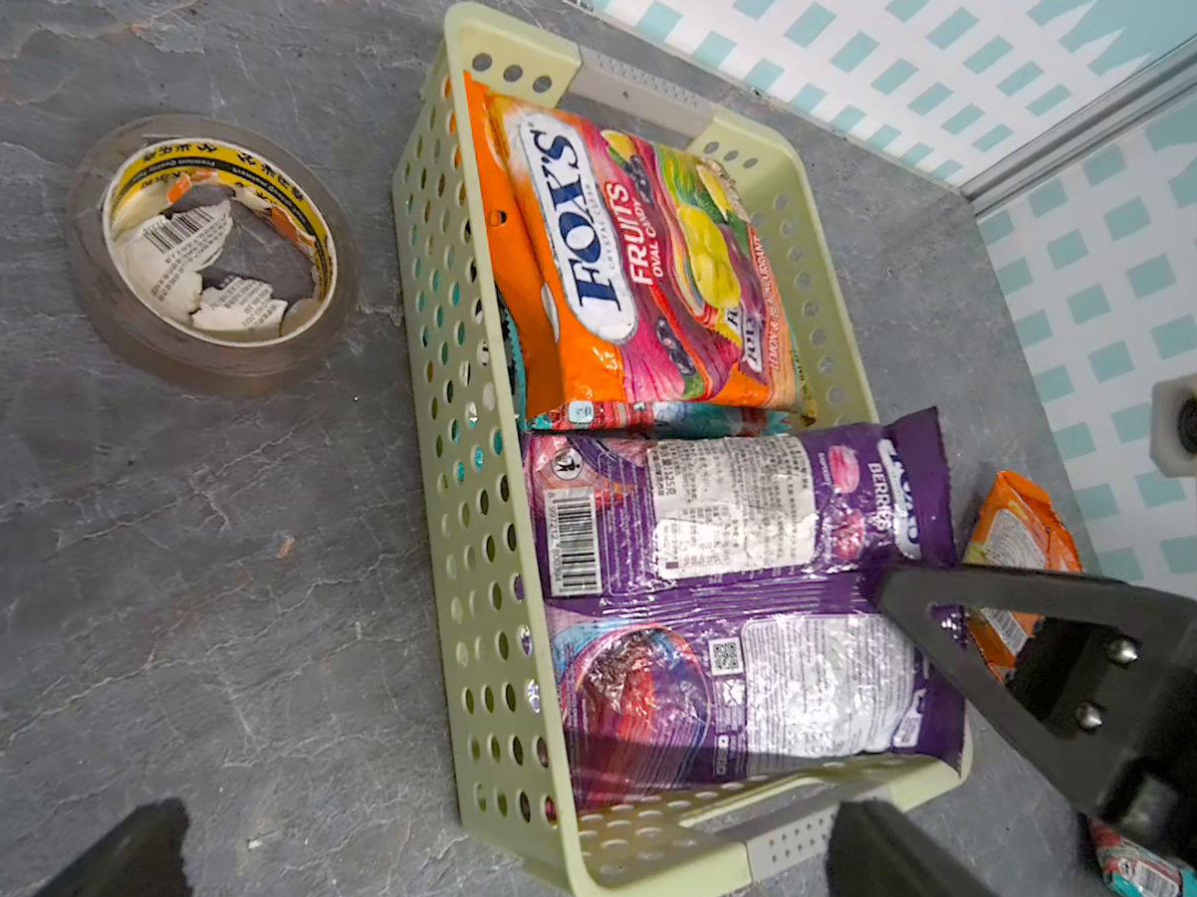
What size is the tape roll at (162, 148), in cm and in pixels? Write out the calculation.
Real size: about 10.0 cm
Opposite edges: (171, 381), (248, 130)
Apparent size = sqrt((248 - 171)^2 + (381 - 130)^2) = 263 px
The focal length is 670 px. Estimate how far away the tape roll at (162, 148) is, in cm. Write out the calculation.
Distance from the camera = focal length * real size / apparent size = 670 * 10.0 / 263 = 25.5 cm
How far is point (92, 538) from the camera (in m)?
0.215
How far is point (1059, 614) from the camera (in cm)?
21.3
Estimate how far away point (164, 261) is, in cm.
24.0
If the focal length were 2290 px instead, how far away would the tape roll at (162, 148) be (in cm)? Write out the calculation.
Distance from the camera = focal length * real size / apparent size = 2290 * 10.0 / 263 = 87.1 cm
